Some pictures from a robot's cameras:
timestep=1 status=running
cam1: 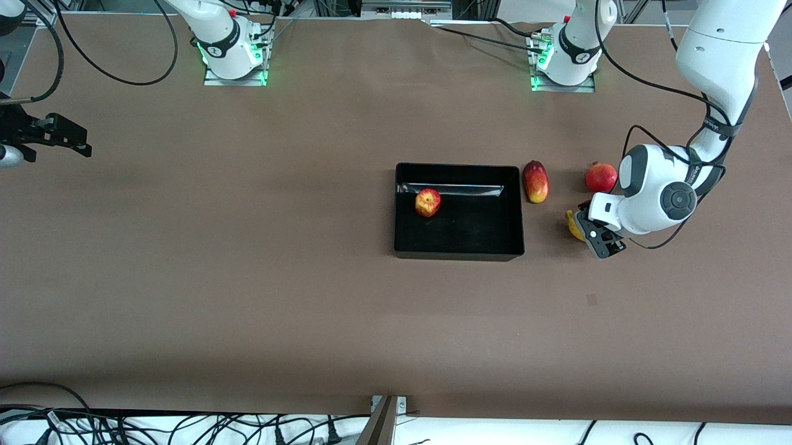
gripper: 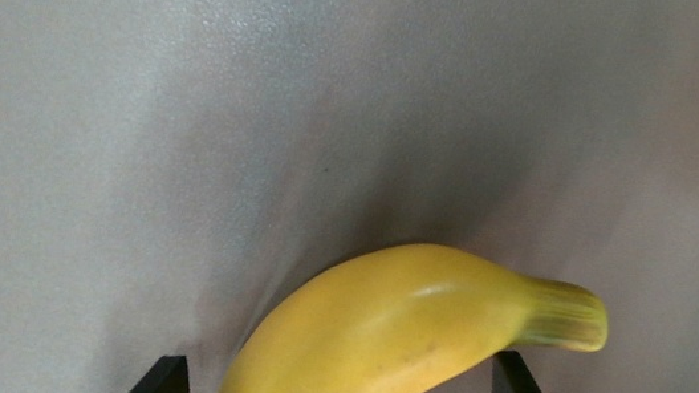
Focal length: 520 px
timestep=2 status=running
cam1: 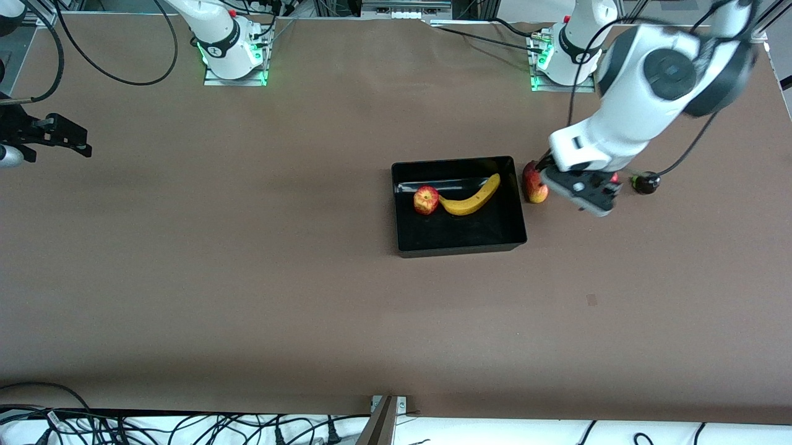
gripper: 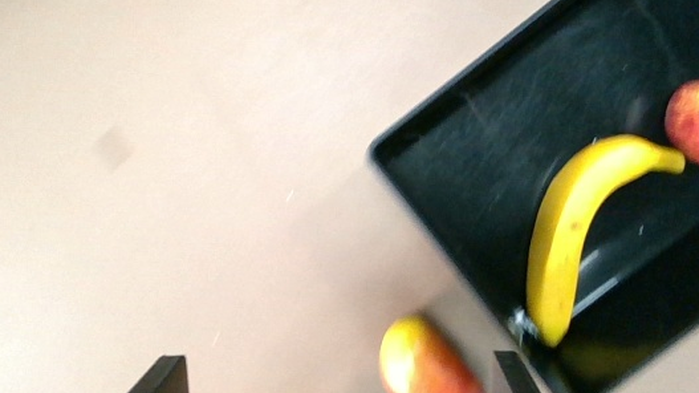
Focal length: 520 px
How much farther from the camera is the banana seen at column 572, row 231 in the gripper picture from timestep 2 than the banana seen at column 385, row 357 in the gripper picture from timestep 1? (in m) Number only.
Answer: 0.286
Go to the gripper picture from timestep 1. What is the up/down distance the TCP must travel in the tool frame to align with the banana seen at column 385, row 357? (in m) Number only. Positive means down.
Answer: -0.021
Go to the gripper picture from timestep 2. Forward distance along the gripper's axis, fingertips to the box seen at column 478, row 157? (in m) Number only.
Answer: 0.287
